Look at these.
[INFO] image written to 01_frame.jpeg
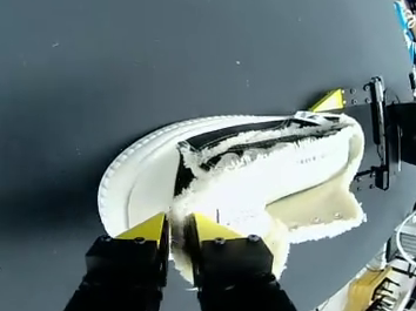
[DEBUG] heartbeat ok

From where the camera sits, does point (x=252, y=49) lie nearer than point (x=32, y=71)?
No.
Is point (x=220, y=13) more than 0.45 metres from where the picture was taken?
No.
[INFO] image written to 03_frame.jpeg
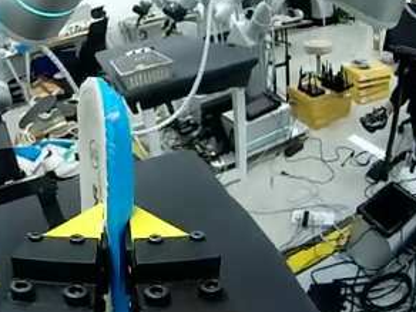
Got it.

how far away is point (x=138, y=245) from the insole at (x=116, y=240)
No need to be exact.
Roughly 0.02 metres in a straight line.
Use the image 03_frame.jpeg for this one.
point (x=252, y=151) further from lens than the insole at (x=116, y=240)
Yes.
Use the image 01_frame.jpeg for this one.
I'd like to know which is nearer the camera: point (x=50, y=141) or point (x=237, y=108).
Point (x=50, y=141), it seems.
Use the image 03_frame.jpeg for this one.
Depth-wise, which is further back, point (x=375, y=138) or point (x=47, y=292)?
Point (x=375, y=138) sits farther back.
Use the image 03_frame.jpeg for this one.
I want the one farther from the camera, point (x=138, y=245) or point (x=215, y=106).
Point (x=215, y=106) is more distant.
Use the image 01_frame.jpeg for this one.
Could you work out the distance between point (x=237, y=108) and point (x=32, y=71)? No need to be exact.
Around 0.18 metres.
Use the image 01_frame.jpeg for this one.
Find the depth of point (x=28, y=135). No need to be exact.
0.15 metres or so.
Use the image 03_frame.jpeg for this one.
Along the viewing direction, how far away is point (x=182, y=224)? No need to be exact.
Around 0.57 metres.
